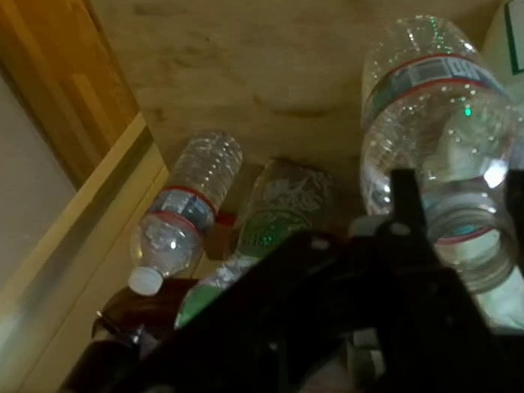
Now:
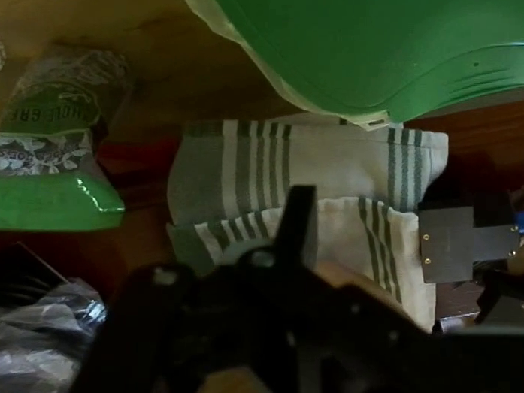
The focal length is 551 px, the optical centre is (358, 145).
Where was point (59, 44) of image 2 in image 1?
[285, 162]
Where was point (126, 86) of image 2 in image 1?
[329, 205]
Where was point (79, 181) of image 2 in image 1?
hidden
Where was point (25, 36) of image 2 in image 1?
[259, 150]
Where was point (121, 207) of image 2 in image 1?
hidden
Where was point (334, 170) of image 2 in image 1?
hidden
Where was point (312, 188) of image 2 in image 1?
on the gripper
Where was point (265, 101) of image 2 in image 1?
hidden
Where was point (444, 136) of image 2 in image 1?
out of view
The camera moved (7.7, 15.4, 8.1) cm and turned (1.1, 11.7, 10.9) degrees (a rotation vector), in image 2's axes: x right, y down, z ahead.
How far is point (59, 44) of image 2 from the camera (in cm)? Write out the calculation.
Match in image 1: (285, 162)
Lens distortion: small
Without the rotation = (285, 162) rotated by (-1.1, -11.7, -10.9) degrees = (172, 199)
Disparity in y = 199 - 44 = 155 px
Pixels from centre = 199 - 145 = 54 px
Depth = (focal length * move down - pixels from centre * move ahead) / disparity = (551 * 15.4 - 54 * 8.1) / 155 = (8485.4 - 437.4) / 155 = 8048 / 155 = 51.9 cm
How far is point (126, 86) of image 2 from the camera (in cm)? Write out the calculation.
Match in image 1: (329, 205)
Lens distortion: small
Without the rotation = (329, 205) rotated by (-1.1, -11.7, -10.9) degrees = (227, 233)
Disparity in y = 233 - 86 = 147 px
Pixels from centre = 233 - 145 = 88 px
Depth = (focal length * move down - pixels from centre * move ahead) / disparity = (551 * 15.4 - 88 * 8.1) / 147 = (8485.4 - 712.8) / 147 = 7772.6 / 147 = 52.9 cm
